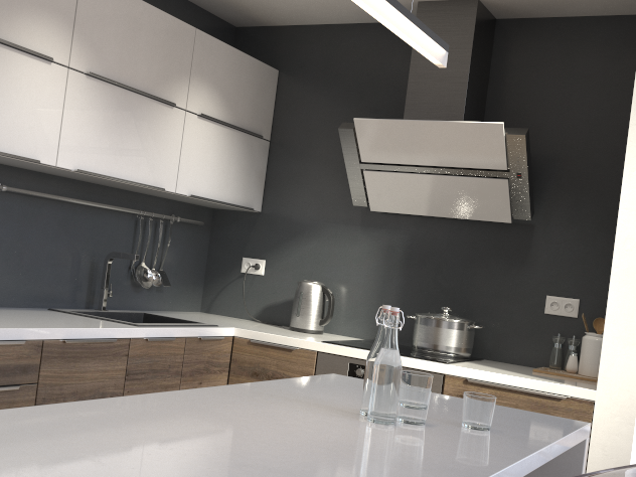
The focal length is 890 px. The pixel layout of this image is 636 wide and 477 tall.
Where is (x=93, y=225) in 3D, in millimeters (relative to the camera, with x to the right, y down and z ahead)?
(-1068, -60, 4174)

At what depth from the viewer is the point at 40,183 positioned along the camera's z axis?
3836mm

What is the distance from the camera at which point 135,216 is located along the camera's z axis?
4455 millimetres

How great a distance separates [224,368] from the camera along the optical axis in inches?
166

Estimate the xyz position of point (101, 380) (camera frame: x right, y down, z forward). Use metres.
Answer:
(-0.84, 0.55, 3.41)

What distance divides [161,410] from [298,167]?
313cm

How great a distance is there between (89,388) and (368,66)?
232 centimetres

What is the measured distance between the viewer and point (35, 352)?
307cm

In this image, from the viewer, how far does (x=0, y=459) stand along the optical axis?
1.26m

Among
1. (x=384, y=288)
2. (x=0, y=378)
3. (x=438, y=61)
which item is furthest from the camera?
(x=384, y=288)

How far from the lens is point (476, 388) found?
3735mm

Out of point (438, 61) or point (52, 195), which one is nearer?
point (438, 61)

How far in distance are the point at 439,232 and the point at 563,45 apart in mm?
1047

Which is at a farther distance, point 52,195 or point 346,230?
point 346,230

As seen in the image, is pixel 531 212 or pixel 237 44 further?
pixel 237 44

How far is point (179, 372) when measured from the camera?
12.7 ft

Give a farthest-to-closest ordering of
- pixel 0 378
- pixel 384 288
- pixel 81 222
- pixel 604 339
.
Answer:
pixel 384 288
pixel 81 222
pixel 604 339
pixel 0 378

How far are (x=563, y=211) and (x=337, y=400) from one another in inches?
89.0

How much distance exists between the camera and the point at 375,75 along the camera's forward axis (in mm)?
4716

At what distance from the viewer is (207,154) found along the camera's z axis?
4419 millimetres

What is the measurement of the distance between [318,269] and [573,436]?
8.33ft

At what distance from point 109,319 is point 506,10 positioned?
234cm

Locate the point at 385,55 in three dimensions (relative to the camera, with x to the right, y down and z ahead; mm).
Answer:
(349, -949, 4702)
